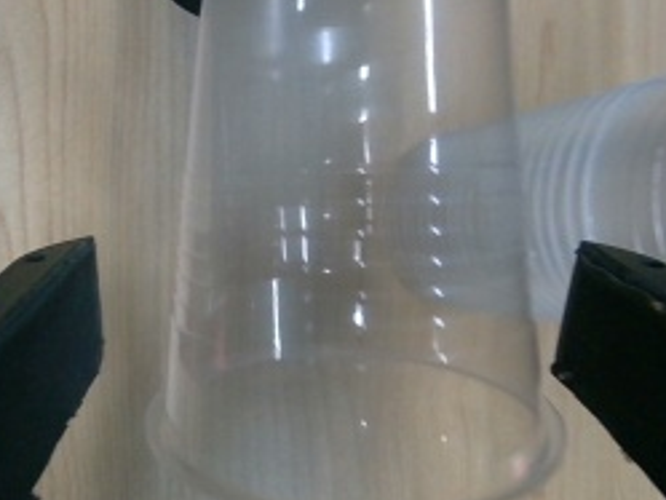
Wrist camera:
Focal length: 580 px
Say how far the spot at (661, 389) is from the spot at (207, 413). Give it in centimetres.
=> about 14.8 centimetres
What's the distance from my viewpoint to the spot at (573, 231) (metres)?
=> about 0.156 metres
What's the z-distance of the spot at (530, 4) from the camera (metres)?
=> about 0.269 metres
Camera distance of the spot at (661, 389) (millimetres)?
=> about 79 millimetres
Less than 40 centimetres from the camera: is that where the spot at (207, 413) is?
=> yes
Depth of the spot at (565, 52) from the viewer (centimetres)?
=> about 28.0 centimetres
